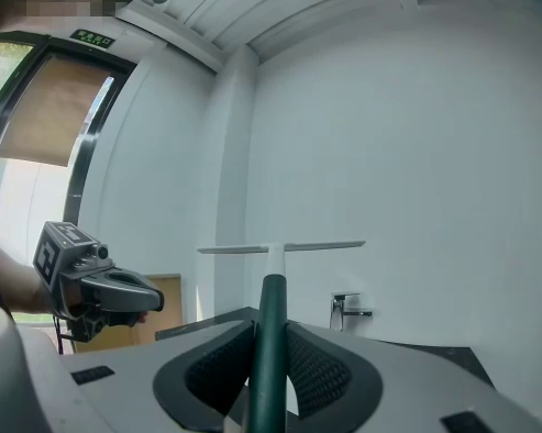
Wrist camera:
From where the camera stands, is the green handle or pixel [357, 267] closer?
Closer: the green handle
